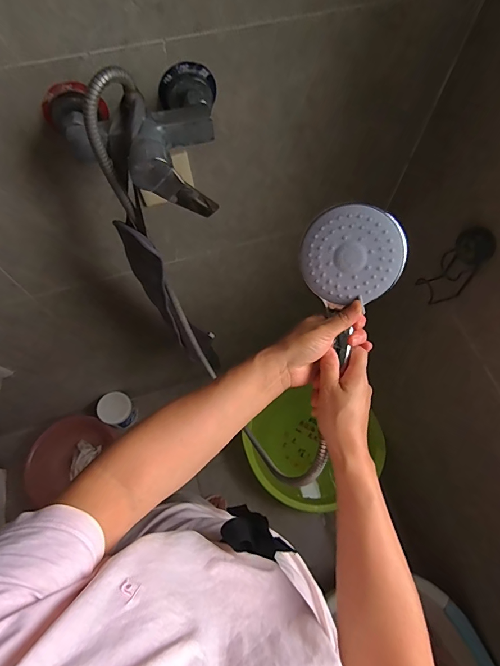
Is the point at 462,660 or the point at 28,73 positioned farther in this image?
the point at 462,660

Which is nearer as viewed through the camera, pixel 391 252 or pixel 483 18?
pixel 391 252

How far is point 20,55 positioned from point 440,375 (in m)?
0.91

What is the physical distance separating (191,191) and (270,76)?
7.96 inches

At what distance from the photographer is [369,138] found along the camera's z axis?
0.66m

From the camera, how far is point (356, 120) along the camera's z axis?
613 millimetres

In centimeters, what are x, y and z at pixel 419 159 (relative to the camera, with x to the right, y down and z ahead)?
(32.7, -33.5, 70.0)

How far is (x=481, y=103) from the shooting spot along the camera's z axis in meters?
0.54

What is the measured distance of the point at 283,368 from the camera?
0.39 meters

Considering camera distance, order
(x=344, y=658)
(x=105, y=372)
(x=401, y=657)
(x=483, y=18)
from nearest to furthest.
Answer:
(x=401, y=657) < (x=344, y=658) < (x=483, y=18) < (x=105, y=372)

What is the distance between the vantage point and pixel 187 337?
78.3 cm

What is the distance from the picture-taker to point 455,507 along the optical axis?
0.94 metres

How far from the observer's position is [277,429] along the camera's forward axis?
52.02 inches

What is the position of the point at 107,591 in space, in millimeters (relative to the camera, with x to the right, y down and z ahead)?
(-93, 169, 237)

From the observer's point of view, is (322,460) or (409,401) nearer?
(322,460)

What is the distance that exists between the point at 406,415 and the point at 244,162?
804mm

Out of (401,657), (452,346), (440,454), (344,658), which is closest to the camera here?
(401,657)

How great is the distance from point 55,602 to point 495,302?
27.46 inches

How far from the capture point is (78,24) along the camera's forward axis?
39.1cm

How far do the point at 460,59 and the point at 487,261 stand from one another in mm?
311

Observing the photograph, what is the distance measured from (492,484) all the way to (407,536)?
0.56m

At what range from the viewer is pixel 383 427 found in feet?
3.79

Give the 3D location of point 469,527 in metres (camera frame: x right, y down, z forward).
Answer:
(0.548, 0.485, 0.903)
